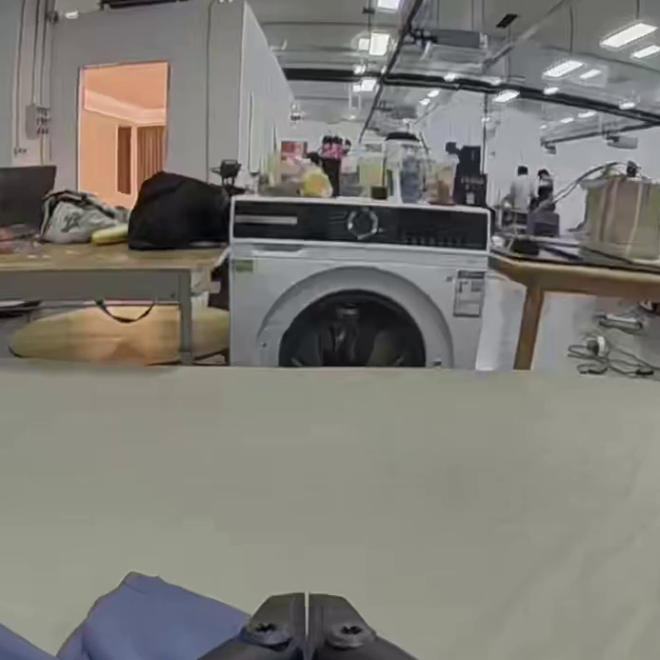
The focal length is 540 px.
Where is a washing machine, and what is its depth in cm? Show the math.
Pixel: (332, 284)
Endpoints: (231, 280), (484, 286)
Apparent size = sqrt((484 - 231)^2 + (286 - 280)^2) = 253 px
Actual size: about 58.0 cm
Distance from the camera = focal length * actual size / apparent size = 540 * 58.0 / 253 = 123.8 cm
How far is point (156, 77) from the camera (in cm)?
559.9
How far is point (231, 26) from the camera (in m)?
5.281
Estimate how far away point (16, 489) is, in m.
0.503
